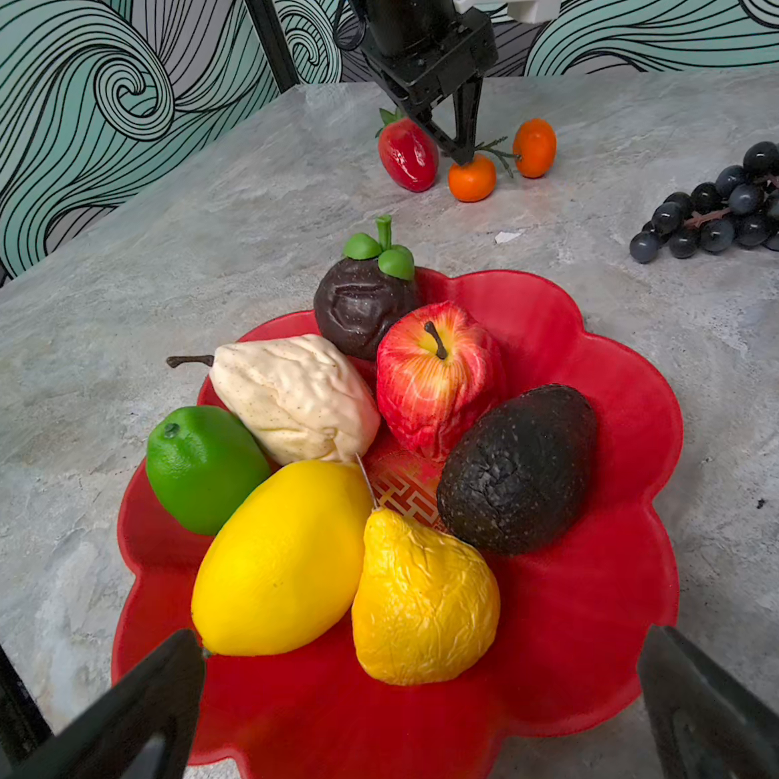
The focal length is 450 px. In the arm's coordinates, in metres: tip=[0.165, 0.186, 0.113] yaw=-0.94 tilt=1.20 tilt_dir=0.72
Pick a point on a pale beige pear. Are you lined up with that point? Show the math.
Pale beige pear: at (295, 400)
Going straight down, the gripper lands at: (461, 711)
Offset right in the image ≈ -0.069 m
Offset up in the image ≈ 0.118 m
Image right, in the arm's axes = (cos(yaw), sin(yaw)) = (cos(-0.94), sin(-0.94)) = (0.590, -0.808)
Image up, in the arm's axes = (-sin(yaw), cos(yaw)) = (0.808, 0.590)
Move = offset right · image right + offset up · image up = -0.069 · (0.590, -0.808) + 0.118 · (0.808, 0.590) = (0.055, 0.125) m
Goal = tip + move = (0.165, 0.186) + (0.055, 0.125) = (0.220, 0.311) m
Distance to move = √(0.055² + 0.125²) = 0.137 m
Lined up (within 0.02 m)? 0.137 ≥ 0.02, so no
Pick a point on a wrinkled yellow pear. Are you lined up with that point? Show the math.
Wrinkled yellow pear: at (424, 604)
Going straight down, the gripper lands at: (461, 711)
Offset right in the image ≈ -0.009 m
Offset up in the image ≈ 0.028 m
Image right, in the arm's axes = (cos(yaw), sin(yaw)) = (cos(-0.94), sin(-0.94)) = (0.590, -0.808)
Image up, in the arm's axes = (-sin(yaw), cos(yaw)) = (0.808, 0.590)
Move = offset right · image right + offset up · image up = -0.009 · (0.590, -0.808) + 0.028 · (0.808, 0.590) = (0.017, 0.024) m
Goal = tip + move = (0.165, 0.186) + (0.017, 0.024) = (0.182, 0.210) m
Distance to move = √(0.017² + 0.024²) = 0.029 m
Lined up (within 0.02 m)? 0.029 ≥ 0.02, so no
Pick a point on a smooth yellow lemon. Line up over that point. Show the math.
Smooth yellow lemon: at (280, 555)
Going straight down, the gripper lands at: (461, 711)
Offset right in the image ≈ -0.063 m
Offset up in the image ≈ 0.046 m
Image right, in the arm's axes = (cos(yaw), sin(yaw)) = (cos(-0.94), sin(-0.94)) = (0.590, -0.808)
Image up, in the arm's axes = (-sin(yaw), cos(yaw)) = (0.808, 0.590)
Move = offset right · image right + offset up · image up = -0.063 · (0.590, -0.808) + 0.046 · (0.808, 0.590) = (0.000, 0.078) m
Goal = tip + move = (0.165, 0.186) + (0.000, 0.078) = (0.165, 0.264) m
Distance to move = √(0.000² + 0.078²) = 0.078 m
Lined up before moving (within 0.02 m)? 0.078 ≥ 0.02, so no
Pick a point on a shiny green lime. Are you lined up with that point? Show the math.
Shiny green lime: at (205, 469)
Going straight down, the gripper lands at: (461, 711)
Offset right in the image ≈ -0.103 m
Offset up in the image ≈ 0.084 m
Image right, in the arm's axes = (cos(yaw), sin(yaw)) = (cos(-0.94), sin(-0.94)) = (0.590, -0.808)
Image up, in the arm's axes = (-sin(yaw), cos(yaw)) = (0.808, 0.590)
Move = offset right · image right + offset up · image up = -0.103 · (0.590, -0.808) + 0.084 · (0.808, 0.590) = (0.007, 0.133) m
Goal = tip + move = (0.165, 0.186) + (0.007, 0.133) = (0.172, 0.319) m
Distance to move = √(0.007² + 0.133²) = 0.133 m
Lined up (within 0.02 m)? 0.133 ≥ 0.02, so no
